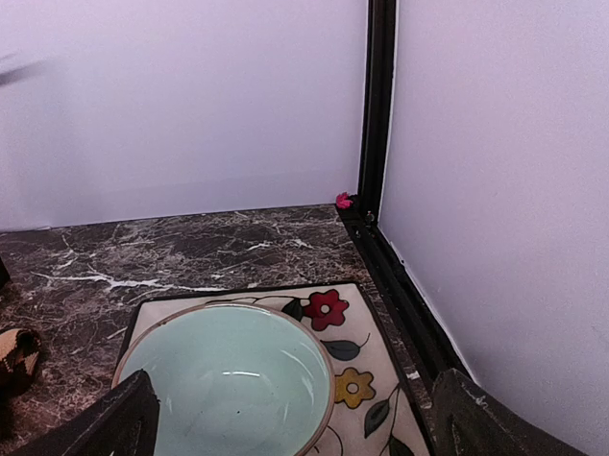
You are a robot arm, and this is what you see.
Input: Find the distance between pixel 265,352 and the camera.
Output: 7.8 inches
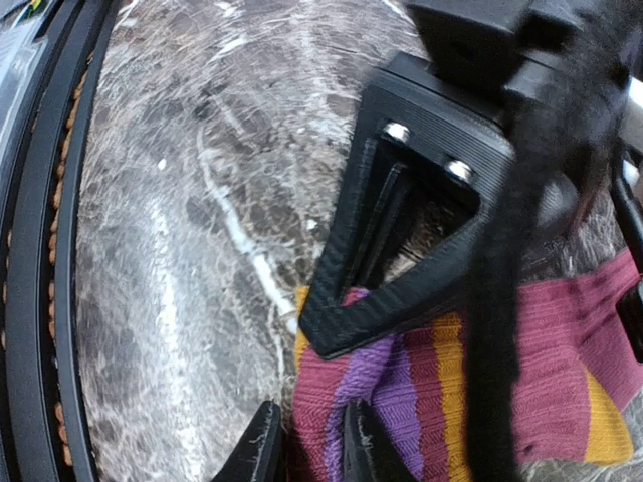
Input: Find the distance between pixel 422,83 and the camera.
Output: 3.0 inches
